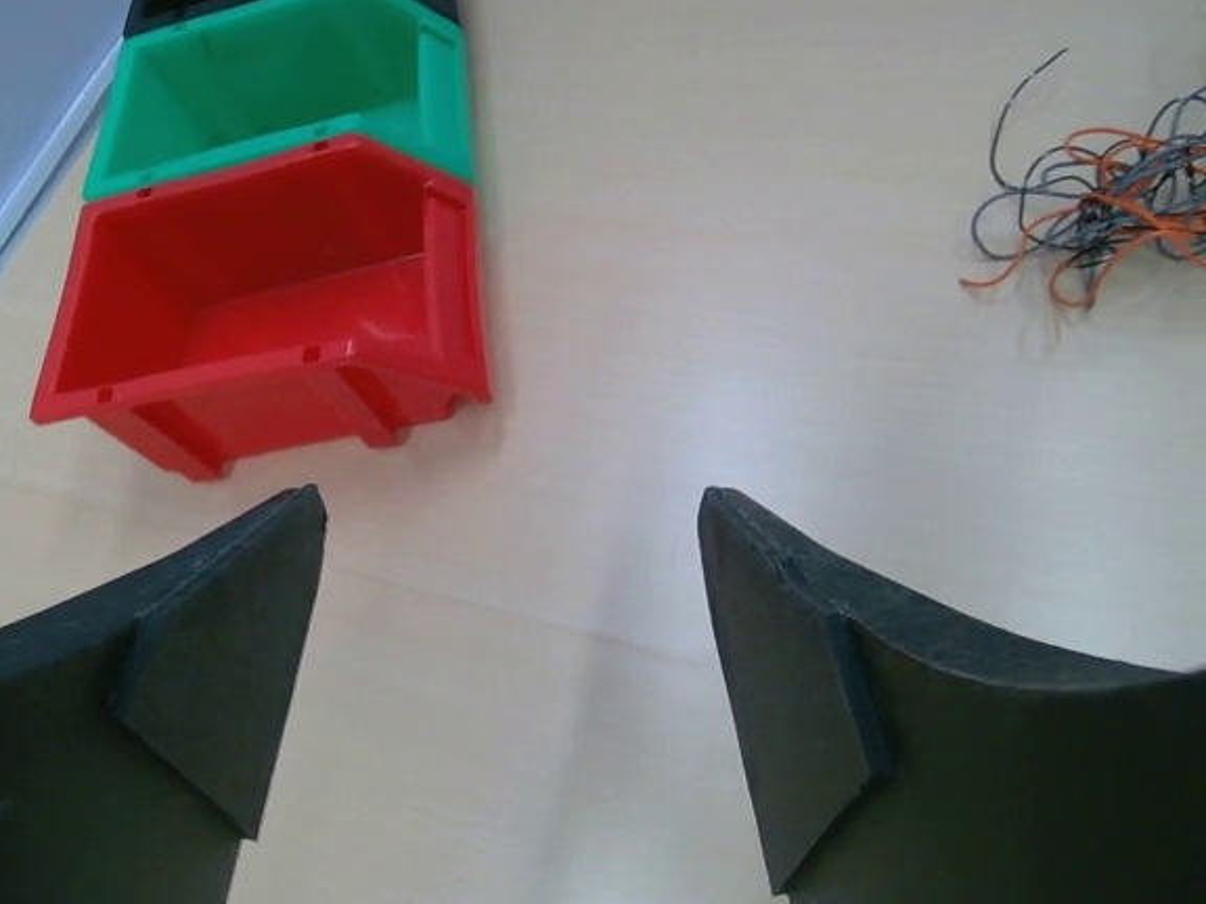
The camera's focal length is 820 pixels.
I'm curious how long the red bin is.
I make the red bin about 184 mm.

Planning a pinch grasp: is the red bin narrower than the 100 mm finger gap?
No

